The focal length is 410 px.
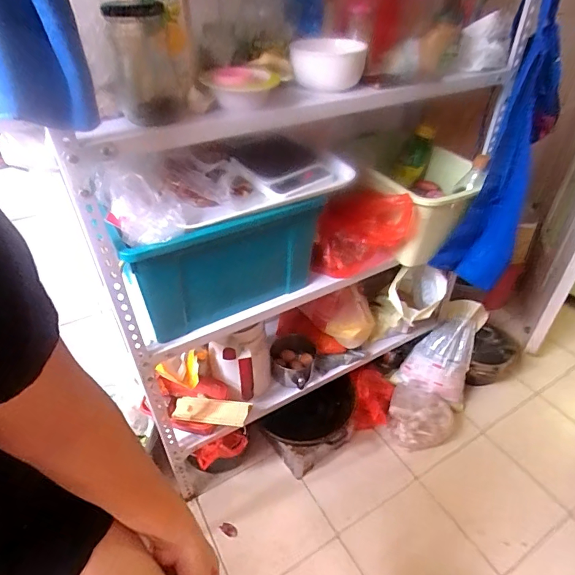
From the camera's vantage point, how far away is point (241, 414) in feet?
3.353

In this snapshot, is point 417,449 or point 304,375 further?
point 417,449

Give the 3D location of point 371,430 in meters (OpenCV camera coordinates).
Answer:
(0.281, 0.477, 1.367)

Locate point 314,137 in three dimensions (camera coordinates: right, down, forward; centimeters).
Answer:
(7.8, -43.0, 117.0)

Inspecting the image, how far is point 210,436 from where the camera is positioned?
3.571 feet

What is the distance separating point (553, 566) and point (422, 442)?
0.418 meters

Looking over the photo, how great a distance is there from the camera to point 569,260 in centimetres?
139.6

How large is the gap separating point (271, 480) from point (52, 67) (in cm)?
117.7

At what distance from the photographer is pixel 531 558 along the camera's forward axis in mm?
1072

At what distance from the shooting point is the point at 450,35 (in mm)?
793

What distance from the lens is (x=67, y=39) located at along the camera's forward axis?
1.454 feet

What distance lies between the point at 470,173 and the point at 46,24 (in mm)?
942

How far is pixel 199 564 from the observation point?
18.53 inches

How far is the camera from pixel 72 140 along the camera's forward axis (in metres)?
0.553

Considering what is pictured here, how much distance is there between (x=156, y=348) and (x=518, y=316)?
1388 mm

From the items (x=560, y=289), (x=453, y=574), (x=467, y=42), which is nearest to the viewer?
(x=467, y=42)

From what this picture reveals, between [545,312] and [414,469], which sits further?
[545,312]

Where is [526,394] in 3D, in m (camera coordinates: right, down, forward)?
(0.856, 0.382, 1.468)

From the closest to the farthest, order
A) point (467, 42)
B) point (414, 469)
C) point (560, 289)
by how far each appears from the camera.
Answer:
1. point (467, 42)
2. point (414, 469)
3. point (560, 289)

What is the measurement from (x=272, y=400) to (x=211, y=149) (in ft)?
2.290

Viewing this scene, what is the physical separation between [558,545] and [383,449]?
0.497 m

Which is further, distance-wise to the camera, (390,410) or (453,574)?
(390,410)

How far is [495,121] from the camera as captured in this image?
997 millimetres
